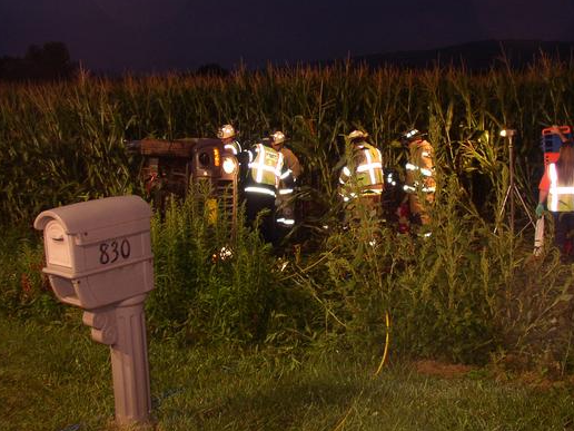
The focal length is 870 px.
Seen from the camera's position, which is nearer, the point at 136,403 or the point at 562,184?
the point at 136,403

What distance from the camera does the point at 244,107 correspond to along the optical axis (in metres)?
14.1

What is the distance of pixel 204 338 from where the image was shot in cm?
721

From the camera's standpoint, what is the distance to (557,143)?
33.7ft

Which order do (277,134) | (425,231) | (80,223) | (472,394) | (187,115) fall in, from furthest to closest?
(187,115) → (277,134) → (425,231) → (472,394) → (80,223)

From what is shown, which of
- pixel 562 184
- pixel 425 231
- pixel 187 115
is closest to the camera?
pixel 425 231

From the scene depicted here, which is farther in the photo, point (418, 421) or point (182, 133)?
point (182, 133)

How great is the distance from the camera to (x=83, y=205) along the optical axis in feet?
15.6

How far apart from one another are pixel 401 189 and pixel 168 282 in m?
6.82

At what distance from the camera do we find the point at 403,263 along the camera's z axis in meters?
7.39

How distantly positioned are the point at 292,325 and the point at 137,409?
7.74 ft

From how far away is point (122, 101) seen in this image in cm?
1480

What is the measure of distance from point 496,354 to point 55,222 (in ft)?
10.5

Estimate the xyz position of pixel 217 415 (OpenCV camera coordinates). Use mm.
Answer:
(-420, 1211, 5326)

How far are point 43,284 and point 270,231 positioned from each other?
3.91m

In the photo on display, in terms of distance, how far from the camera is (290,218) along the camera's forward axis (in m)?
11.9

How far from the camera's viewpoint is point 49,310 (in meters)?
8.64

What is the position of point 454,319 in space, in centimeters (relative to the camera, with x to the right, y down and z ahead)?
(117, 73, 612)

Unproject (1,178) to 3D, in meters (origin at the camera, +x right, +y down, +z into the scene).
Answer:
(-4.96, -0.64, 15.35)

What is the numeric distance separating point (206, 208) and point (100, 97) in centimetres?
701

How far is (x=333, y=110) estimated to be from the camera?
13376 mm

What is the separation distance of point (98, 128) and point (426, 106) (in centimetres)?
523

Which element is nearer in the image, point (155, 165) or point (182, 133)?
point (155, 165)
